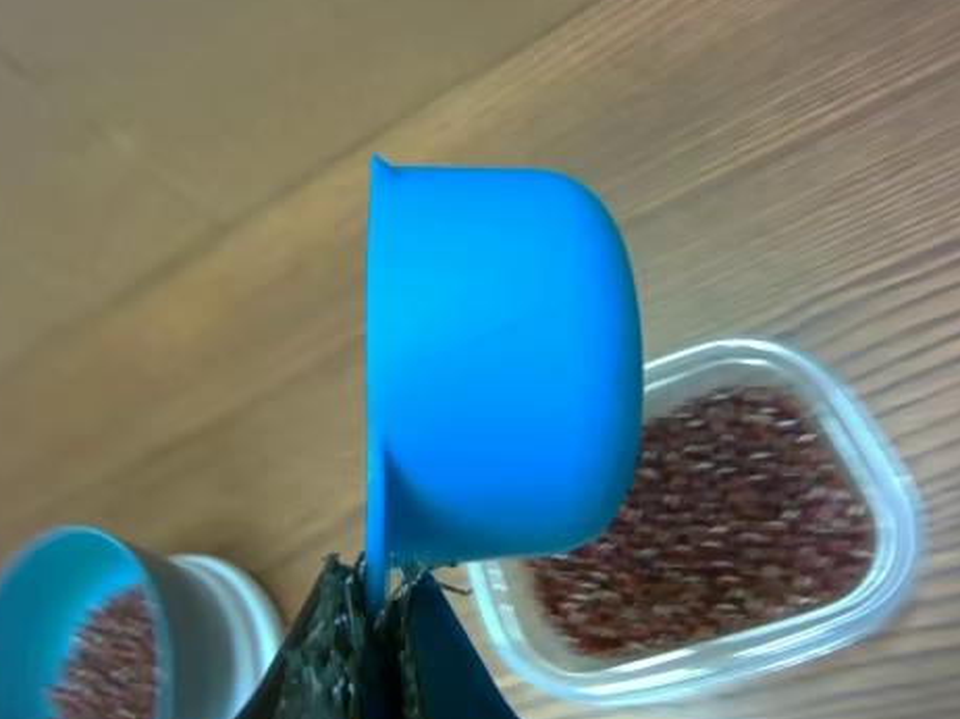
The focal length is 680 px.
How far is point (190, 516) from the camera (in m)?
0.47
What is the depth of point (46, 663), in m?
0.41
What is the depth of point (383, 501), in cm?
11.0
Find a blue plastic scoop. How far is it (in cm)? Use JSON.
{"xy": [505, 325], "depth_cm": 10.7}
